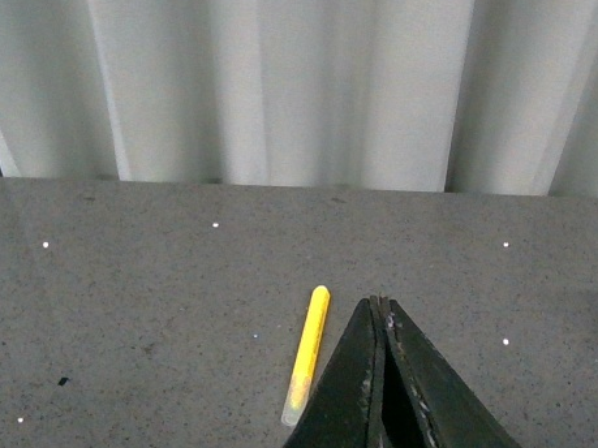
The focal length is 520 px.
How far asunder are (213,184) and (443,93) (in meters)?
0.28

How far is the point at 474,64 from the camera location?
546mm

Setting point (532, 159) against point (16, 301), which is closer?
point (16, 301)

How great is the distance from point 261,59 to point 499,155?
0.30 meters

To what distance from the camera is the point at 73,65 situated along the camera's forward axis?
573 millimetres

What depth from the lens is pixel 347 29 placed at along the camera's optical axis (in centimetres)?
52.0

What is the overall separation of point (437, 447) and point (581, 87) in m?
0.59

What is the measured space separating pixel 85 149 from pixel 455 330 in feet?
1.57

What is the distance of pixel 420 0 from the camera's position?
0.48m

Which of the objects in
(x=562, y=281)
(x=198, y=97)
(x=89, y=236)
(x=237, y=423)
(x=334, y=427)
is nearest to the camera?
(x=334, y=427)

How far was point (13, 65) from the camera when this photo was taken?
54.7 centimetres

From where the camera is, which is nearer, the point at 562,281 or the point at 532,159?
the point at 562,281

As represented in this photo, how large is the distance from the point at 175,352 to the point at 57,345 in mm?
93

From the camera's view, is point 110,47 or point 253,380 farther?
point 110,47

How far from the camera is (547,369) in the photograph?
408 millimetres

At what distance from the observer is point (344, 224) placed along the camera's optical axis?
1.841 feet

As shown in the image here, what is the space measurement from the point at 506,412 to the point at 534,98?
33.8cm

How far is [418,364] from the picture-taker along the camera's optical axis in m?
0.08

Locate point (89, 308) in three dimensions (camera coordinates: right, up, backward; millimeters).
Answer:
(-180, -72, -456)

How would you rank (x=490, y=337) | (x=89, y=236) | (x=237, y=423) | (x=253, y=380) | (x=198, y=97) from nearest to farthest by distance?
(x=237, y=423)
(x=253, y=380)
(x=490, y=337)
(x=89, y=236)
(x=198, y=97)

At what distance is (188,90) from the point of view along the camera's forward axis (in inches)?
22.68

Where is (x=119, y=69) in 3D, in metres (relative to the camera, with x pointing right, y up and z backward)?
(-0.184, 0.159, -0.536)

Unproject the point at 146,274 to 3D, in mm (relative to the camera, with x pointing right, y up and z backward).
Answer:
(-141, -46, -491)
